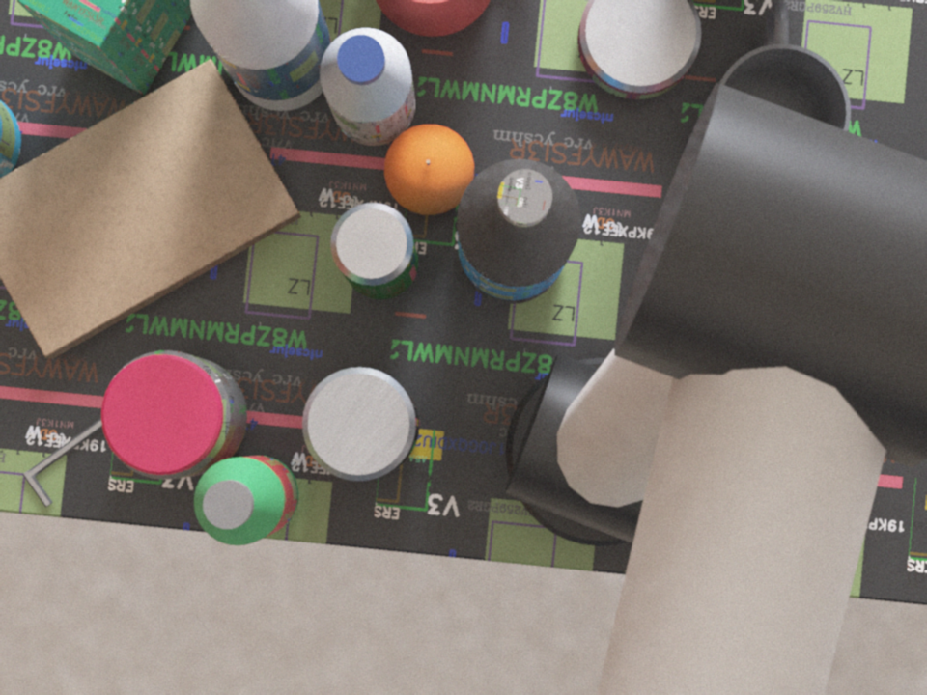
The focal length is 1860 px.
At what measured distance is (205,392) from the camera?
1198 millimetres

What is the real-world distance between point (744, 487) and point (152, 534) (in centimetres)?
170.8

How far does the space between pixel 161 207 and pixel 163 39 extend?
4.61 inches

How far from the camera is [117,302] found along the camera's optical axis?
129.5 centimetres

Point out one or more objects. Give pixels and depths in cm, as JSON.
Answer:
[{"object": "can", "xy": [360, 424], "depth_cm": 120.7}, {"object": "jar", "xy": [173, 415], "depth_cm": 119.7}]

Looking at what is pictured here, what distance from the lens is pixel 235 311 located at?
4.335ft

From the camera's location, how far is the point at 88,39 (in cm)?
116.6

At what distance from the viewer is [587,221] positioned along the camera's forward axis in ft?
4.344

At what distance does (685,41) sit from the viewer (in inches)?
50.97

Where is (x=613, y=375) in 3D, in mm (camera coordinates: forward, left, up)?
(881, -71, -13)

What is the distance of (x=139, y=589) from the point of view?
2.233 metres

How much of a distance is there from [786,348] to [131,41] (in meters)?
0.740

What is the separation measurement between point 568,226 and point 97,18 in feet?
1.069

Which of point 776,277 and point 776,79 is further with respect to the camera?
point 776,79

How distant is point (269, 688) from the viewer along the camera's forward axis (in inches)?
87.67

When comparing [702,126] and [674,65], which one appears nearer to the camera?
[702,126]

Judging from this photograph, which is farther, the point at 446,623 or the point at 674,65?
the point at 446,623

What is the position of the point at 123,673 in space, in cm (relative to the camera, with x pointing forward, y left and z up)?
(222.8, 40.8, -39.1)
